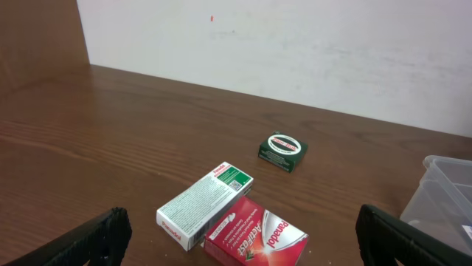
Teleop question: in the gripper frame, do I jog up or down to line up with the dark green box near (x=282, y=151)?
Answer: down
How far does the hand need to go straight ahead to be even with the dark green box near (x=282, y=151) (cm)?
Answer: approximately 26.1 cm
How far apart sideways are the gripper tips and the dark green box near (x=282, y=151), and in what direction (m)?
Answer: 0.072 m right
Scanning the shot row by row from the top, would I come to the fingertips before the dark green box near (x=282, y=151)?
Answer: no
